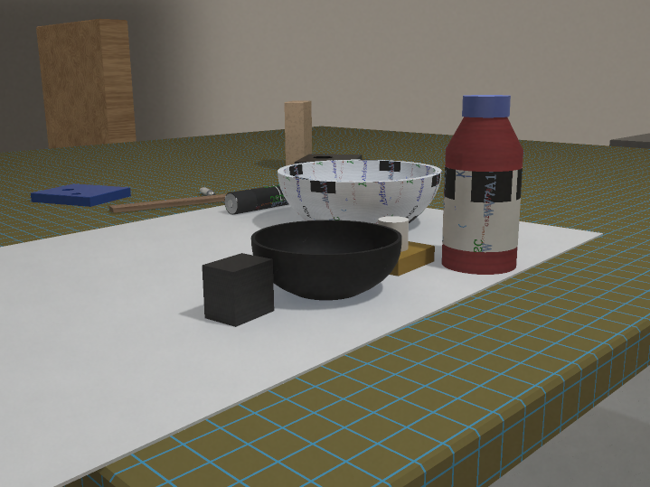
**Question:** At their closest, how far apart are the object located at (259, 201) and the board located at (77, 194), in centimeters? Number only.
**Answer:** 14.7

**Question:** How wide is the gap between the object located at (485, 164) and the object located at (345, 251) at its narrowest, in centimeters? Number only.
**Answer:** 4.6

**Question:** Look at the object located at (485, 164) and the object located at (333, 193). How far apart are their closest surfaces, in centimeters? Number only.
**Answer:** 5.7

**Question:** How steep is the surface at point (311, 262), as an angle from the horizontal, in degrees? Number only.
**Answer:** 86

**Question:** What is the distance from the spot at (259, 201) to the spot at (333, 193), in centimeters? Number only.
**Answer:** 14.0

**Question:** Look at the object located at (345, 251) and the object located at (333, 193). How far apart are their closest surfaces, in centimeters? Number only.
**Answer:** 7.2

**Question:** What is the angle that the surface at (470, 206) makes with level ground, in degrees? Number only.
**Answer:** 90

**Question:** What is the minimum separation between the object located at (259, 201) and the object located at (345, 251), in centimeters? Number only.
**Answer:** 19.1

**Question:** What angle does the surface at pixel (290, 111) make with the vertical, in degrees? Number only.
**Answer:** 0

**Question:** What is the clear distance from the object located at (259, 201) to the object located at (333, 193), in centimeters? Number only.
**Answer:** 4.1

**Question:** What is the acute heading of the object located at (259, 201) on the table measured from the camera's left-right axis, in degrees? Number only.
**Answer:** 45

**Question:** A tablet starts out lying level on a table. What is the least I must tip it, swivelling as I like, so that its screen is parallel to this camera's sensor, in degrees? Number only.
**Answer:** 76

